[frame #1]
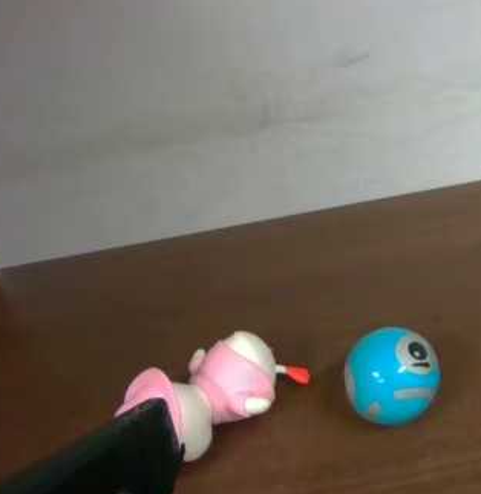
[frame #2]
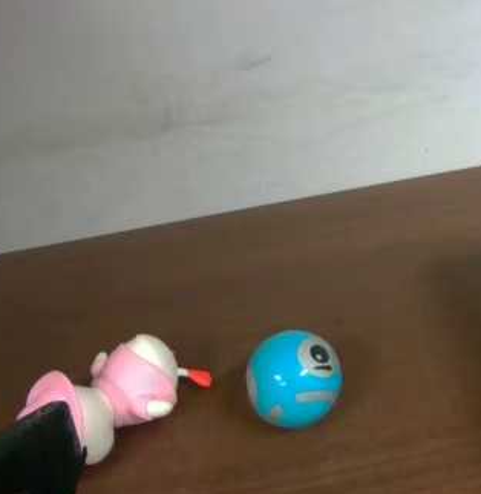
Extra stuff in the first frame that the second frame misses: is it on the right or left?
left

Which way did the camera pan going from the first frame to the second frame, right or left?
right

